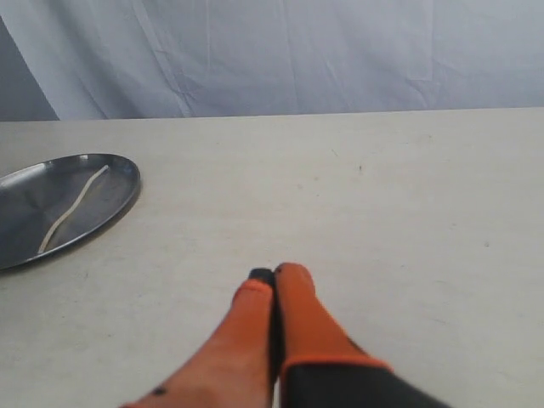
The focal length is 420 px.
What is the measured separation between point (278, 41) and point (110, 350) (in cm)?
61.6

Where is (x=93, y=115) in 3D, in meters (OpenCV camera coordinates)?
(-0.446, -0.179, 1.068)

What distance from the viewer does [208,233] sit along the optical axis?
0.461 meters

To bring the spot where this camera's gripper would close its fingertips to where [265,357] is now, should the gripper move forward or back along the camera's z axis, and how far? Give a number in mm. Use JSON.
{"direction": "back", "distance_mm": 45}

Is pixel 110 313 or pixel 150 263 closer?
pixel 110 313

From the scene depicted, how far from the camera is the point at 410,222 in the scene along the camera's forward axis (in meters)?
0.426

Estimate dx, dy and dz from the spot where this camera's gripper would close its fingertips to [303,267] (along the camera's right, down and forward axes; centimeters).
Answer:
(2.9, 4.3, 27.3)

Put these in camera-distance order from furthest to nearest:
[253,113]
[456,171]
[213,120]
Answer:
1. [253,113]
2. [213,120]
3. [456,171]

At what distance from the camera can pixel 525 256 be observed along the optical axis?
366mm

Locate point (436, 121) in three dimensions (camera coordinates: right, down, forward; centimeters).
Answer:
(23.9, -9.2, 60.5)

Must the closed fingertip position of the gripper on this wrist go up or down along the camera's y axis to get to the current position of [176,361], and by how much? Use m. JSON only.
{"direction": "down", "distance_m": 0.103}

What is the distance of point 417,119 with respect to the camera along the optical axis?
0.622 m

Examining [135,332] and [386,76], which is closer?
[135,332]

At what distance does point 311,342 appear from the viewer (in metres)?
0.077

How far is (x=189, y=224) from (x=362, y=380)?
429 mm

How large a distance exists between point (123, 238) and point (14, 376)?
0.172 meters

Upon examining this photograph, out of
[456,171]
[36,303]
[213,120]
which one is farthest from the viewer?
[213,120]

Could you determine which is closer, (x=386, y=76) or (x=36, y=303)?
(x=36, y=303)

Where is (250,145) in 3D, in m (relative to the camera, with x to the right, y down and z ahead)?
(-0.030, -0.061, 0.633)

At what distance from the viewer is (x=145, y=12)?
0.850m

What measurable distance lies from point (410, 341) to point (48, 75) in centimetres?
98.8

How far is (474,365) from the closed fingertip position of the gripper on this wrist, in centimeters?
23.5

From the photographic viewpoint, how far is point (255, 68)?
834 millimetres

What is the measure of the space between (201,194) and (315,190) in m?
0.147

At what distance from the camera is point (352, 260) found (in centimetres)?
39.2

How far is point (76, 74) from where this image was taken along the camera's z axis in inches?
39.75

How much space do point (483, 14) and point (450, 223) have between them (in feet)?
1.338
